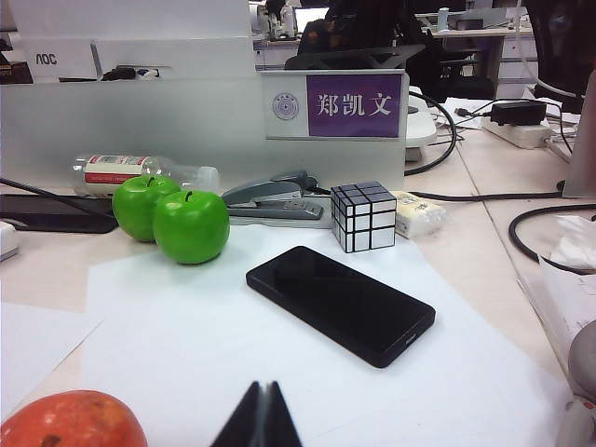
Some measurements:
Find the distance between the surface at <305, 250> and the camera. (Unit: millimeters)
That's 452 millimeters.
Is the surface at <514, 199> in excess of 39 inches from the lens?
No
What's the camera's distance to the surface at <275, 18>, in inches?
The surface at <275, 18> sits about 149.0 inches away.
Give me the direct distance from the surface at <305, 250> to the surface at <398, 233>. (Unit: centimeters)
Roughly 12.0 centimeters.
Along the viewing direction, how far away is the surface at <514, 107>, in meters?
That's 0.765 meters.
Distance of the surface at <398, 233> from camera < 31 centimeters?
No
